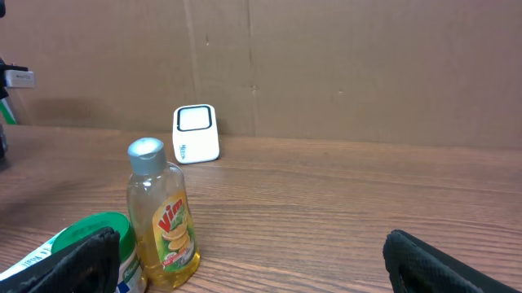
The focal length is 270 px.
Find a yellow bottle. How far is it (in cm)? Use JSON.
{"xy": [160, 216], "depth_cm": 24.8}
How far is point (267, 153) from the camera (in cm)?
57.2
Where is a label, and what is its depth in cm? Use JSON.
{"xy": [173, 226], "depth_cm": 26.0}
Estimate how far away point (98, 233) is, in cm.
8.5
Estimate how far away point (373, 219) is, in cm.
37.1
